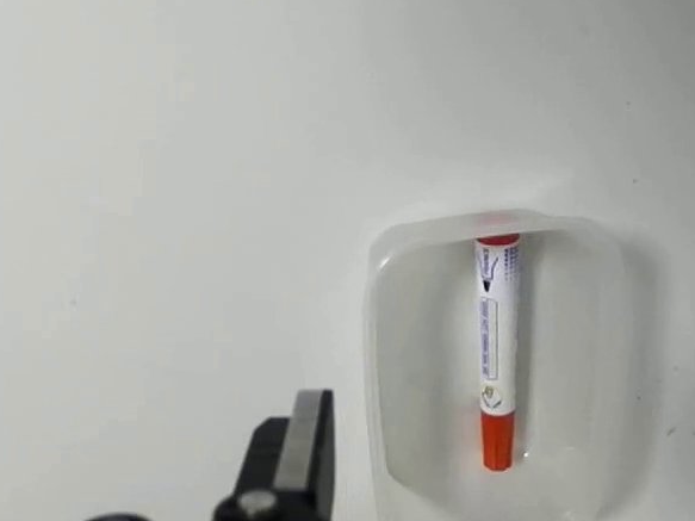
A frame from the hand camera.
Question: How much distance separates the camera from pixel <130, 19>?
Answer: 33 cm

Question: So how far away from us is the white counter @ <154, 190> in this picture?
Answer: 35 cm

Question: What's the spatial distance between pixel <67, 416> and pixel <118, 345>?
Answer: 4 cm

